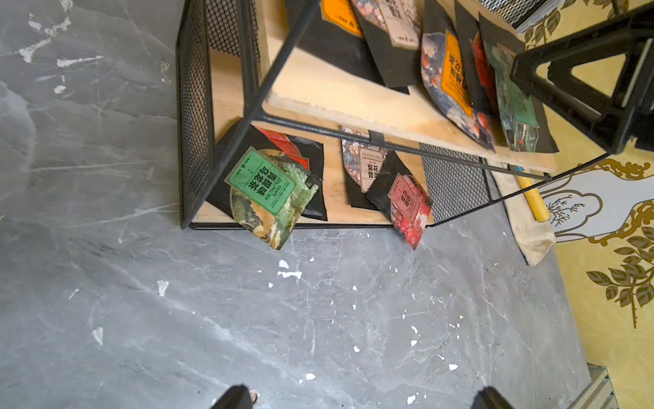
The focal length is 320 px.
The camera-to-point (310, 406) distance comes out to 0.268 m.
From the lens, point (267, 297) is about 0.279 m away.
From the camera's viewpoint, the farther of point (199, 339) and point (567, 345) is point (567, 345).
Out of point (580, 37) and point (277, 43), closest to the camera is point (277, 43).
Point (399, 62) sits 0.181 m from the camera.
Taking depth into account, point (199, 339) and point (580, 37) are 0.314 m apart.
